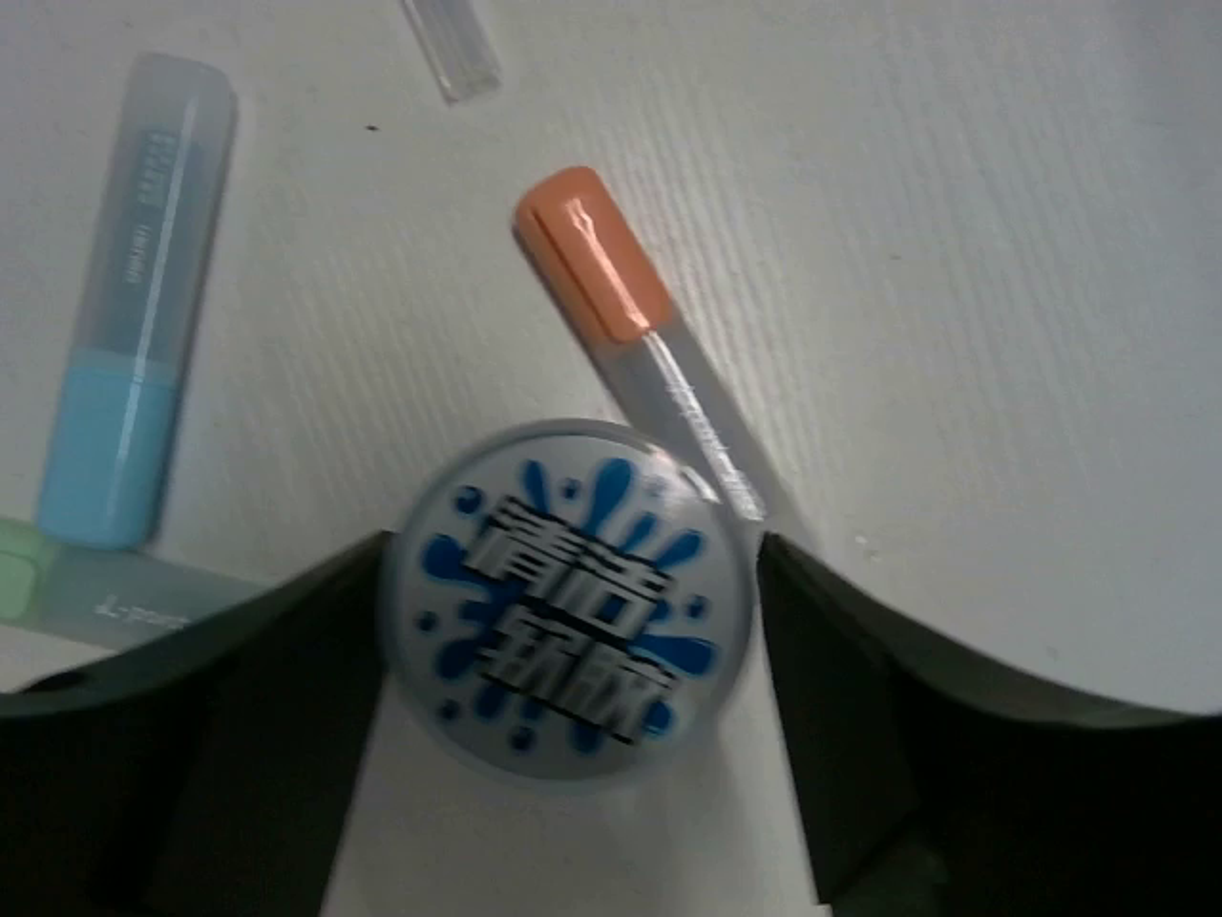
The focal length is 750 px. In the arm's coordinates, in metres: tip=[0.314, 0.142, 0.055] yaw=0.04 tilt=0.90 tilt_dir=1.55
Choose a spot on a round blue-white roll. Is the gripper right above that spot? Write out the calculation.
Round blue-white roll: pixel (568, 600)
Where the gripper would land: (580, 553)
Gap right in the picture ≈ -0.003 m
Gap up in the picture ≈ -0.006 m
Picture right, in the arm's axes = (cos(yaw), sin(yaw)) = (cos(0.04), sin(0.04)) = (0.999, 0.040)
Picture up, in the arm's axes = (-sin(yaw), cos(yaw)) = (-0.040, 0.999)
Move = gap right × picture right + gap up × picture up = -0.003 × (0.999, 0.040) + (-0.006) × (-0.040, 0.999) = (-0.003, -0.006) m
Target = tip + move = (0.314, 0.142) + (-0.003, -0.006) = (0.311, 0.136) m
Length of the move = √((-0.003)² + (-0.006)²) = 0.007 m
Lined up (within 0.02 m)? 0.007 < 0.02, so yes
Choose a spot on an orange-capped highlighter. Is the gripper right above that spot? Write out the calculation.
Orange-capped highlighter: pixel (596, 258)
Where the gripper would land: (580, 553)
Gap right in the picture ≈ 0.005 m
Gap up in the picture ≈ 0.068 m
Picture right, in the arm's axes = (cos(yaw), sin(yaw)) = (cos(0.04), sin(0.04)) = (0.999, 0.040)
Picture up, in the arm's axes = (-sin(yaw), cos(yaw)) = (-0.040, 0.999)
Move = gap right × picture right + gap up × picture up = 0.005 × (0.999, 0.040) + 0.068 × (-0.040, 0.999) = (0.002, 0.068) m
Target = tip + move = (0.314, 0.142) + (0.002, 0.068) = (0.316, 0.210) m
Length of the move = √(0.002² + 0.068²) = 0.068 m
Lined up (within 0.02 m)? 0.068 ≥ 0.02, so no
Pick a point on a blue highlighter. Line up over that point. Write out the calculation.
Blue highlighter: pixel (125, 383)
Where the gripper would land: (580, 553)
Gap right in the picture ≈ -0.106 m
Gap up in the picture ≈ 0.037 m
Picture right, in the arm's axes = (cos(yaw), sin(yaw)) = (cos(0.04), sin(0.04)) = (0.999, 0.040)
Picture up, in the arm's axes = (-sin(yaw), cos(yaw)) = (-0.040, 0.999)
Move = gap right × picture right + gap up × picture up = -0.106 × (0.999, 0.040) + 0.037 × (-0.040, 0.999) = (-0.107, 0.033) m
Target = tip + move = (0.314, 0.142) + (-0.107, 0.033) = (0.207, 0.175) m
Length of the move = √((-0.107)² + 0.033²) = 0.112 m
Lined up before moving (within 0.02 m)? 0.112 ≥ 0.02, so no
